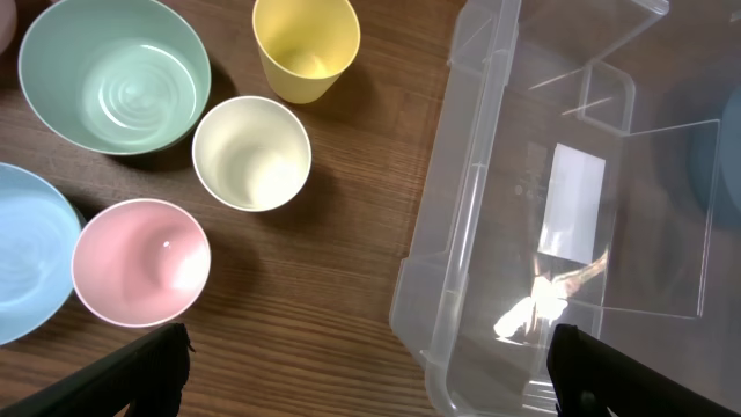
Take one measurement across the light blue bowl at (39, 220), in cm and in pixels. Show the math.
True span ≈ 9.9 cm
Edge pixels: (41, 178), (41, 323)
Span in the image = 323 - 178 = 145 px
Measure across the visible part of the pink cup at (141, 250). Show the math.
True span ≈ 7.8 cm
Edge pixels: (141, 199), (141, 326)
Span in the image = 326 - 199 = 127 px
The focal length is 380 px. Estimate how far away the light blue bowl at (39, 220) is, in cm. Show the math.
Distance from the camera = focal length × true span / span in the image = 380 × 9.9 / 145 = 25.9 cm
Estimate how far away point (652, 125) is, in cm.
45.3
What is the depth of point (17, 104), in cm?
28.8
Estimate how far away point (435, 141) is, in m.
0.38
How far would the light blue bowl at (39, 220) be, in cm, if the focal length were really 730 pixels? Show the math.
Distance from the camera = focal length × true span / span in the image = 730 × 9.9 / 145 = 49.8 cm
